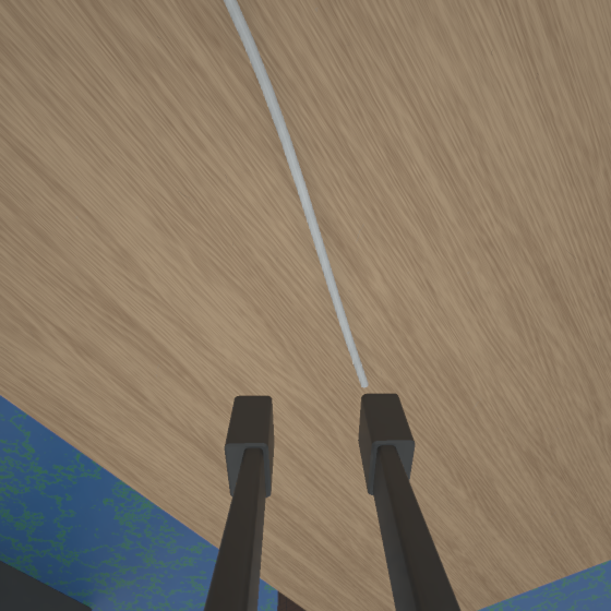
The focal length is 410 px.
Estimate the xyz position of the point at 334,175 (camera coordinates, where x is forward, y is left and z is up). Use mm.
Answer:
(277, -20, 89)

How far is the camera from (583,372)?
0.365m

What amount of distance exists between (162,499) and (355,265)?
31.8 centimetres

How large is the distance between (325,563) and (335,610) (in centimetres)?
10.7

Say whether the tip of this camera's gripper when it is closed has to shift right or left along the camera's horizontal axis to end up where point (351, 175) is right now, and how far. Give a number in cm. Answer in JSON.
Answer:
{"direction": "right", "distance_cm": 2.9}

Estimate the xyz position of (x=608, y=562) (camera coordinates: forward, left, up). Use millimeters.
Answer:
(1602, -1191, -1010)

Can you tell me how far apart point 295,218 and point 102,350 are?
194 millimetres

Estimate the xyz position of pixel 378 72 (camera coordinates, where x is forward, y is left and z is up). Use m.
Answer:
(0.250, -0.044, 0.143)

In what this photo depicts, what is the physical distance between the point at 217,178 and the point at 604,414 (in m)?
0.410

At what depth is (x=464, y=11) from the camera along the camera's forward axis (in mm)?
237

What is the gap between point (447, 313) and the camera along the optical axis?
33.1 cm

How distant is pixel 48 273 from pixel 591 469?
0.542m

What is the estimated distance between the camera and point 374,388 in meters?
0.365

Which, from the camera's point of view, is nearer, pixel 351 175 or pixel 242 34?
pixel 242 34

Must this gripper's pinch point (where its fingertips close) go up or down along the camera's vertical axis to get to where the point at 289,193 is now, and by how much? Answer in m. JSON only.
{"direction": "up", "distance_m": 0.109}

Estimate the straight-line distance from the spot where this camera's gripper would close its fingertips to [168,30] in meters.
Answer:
0.242

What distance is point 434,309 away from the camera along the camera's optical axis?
0.329m

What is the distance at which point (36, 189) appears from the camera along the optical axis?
274 mm

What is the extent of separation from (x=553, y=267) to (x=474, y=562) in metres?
0.387

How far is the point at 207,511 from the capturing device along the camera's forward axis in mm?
434

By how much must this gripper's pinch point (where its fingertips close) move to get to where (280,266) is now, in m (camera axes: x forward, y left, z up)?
(0.195, 0.022, 0.061)

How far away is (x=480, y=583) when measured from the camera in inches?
20.39

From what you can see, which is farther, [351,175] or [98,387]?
[98,387]

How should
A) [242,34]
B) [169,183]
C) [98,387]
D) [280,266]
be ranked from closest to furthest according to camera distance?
[242,34]
[169,183]
[280,266]
[98,387]

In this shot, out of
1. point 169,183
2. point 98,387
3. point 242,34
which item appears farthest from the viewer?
point 98,387

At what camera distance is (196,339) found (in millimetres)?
334

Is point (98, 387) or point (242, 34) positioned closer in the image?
point (242, 34)
